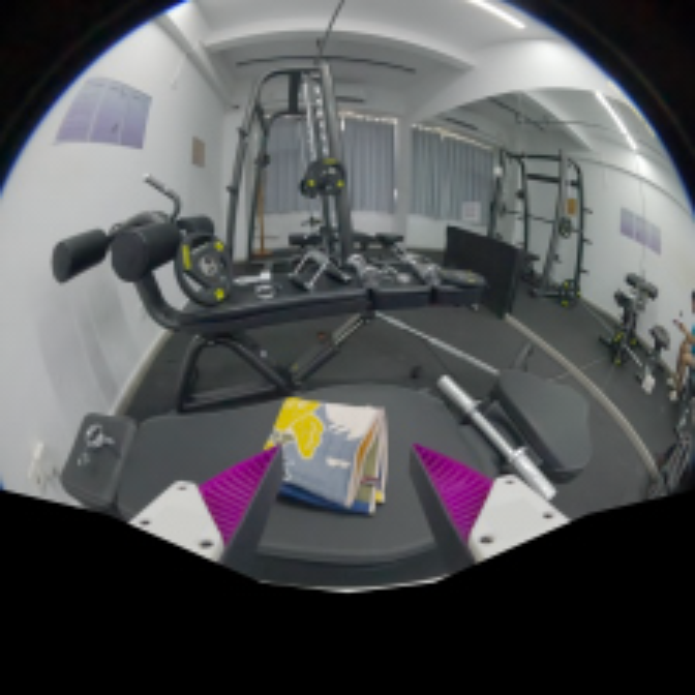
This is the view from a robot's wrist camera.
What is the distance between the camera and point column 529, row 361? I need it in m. 1.665
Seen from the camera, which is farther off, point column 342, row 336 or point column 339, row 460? point column 342, row 336
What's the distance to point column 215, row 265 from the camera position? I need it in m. 0.819
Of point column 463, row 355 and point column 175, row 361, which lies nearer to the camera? point column 463, row 355
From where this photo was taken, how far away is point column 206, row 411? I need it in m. 1.137
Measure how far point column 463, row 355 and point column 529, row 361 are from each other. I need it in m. 0.843
